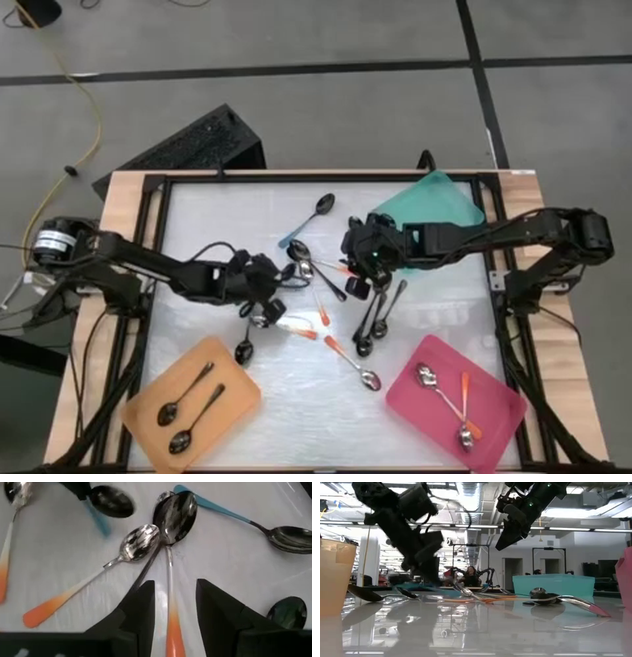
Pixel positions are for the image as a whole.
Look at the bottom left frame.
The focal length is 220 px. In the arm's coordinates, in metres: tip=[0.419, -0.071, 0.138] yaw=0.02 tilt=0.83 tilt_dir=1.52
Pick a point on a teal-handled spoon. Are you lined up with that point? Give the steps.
Teal-handled spoon: at (269, 532)
Spot straight below the gripper: (153, 626)
Gap right in the image ≈ 0.152 m
Gap up in the image ≈ 0.118 m
Image right, in the arm's axes = (cos(yaw), sin(yaw)) = (cos(0.02), sin(0.02)) = (1.000, 0.020)
Image up, in the arm's axes = (-sin(yaw), cos(yaw)) = (-0.020, 1.000)
Move = gap right * image right + gap up * image up = 0.152 * (1.000, 0.020) + 0.118 * (-0.020, 1.000) = (0.150, 0.121) m
Goal = tip + move = (0.419, -0.071) + (0.150, 0.121) = (0.569, 0.050) m
Distance to move = sqrt(0.150^2 + 0.121^2) = 0.193 m
Lined up (within 0.02 m)? 0.193 >= 0.02, so no
